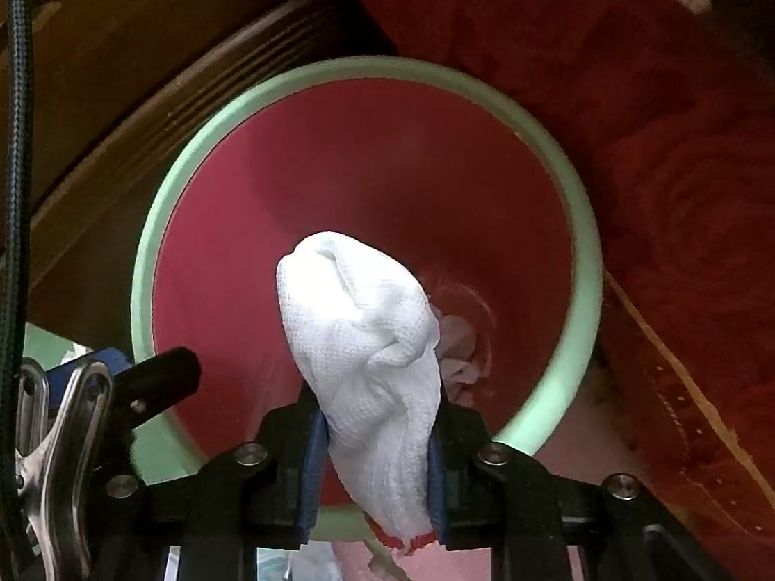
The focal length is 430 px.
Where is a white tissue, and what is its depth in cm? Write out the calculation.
Position in the image: (358, 318)
Opposite edges: (320, 403), (436, 360)
Size in pixels = √((436 - 320)² + (403 - 360)²) = 124 px
Physical size ≈ 3.0 cm
Depth = focal length × physical size / size in pixels = 430 × 3.0 / 124 = 10.4 cm
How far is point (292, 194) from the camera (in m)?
0.259
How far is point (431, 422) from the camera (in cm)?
9.3
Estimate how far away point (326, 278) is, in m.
0.107
